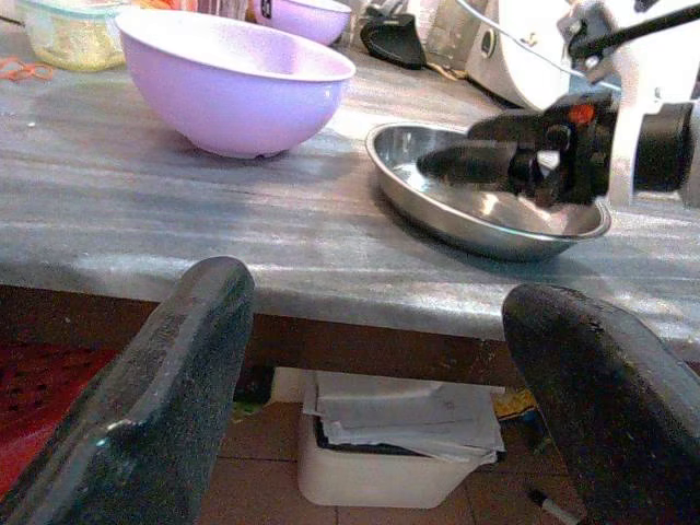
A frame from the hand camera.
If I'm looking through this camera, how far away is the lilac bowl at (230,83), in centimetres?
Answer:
23.1
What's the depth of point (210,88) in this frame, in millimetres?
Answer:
234
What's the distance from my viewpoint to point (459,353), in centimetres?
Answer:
23.4
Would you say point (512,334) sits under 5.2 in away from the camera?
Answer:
yes
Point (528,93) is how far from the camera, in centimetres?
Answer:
56.8
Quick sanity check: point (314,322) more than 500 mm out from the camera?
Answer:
no
